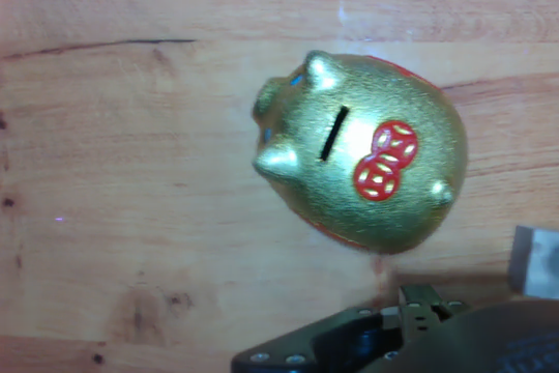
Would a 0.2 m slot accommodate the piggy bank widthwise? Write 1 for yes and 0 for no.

1

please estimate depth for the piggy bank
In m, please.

About 0.283 m

